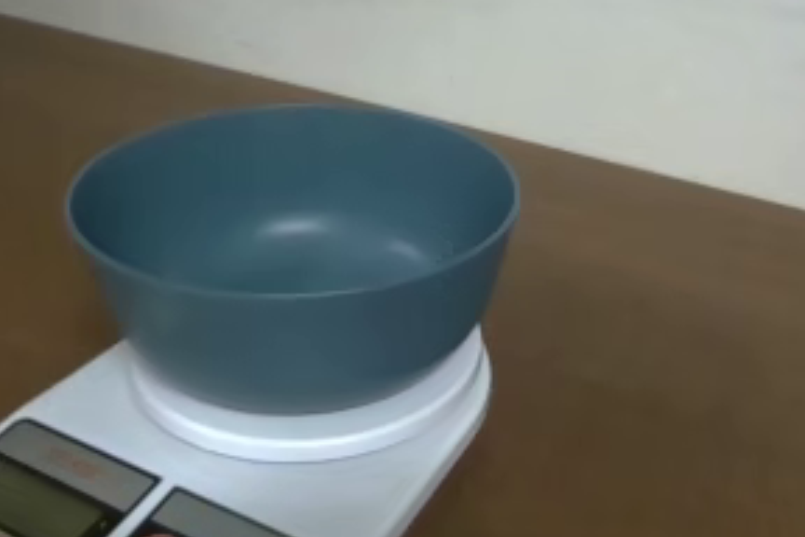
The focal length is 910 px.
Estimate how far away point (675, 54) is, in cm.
60.3
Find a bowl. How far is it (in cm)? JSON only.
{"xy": [292, 227], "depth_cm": 42.4}
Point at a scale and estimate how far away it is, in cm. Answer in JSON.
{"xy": [199, 521], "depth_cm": 30.4}
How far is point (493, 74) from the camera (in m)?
0.668
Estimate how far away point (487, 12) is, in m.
0.649
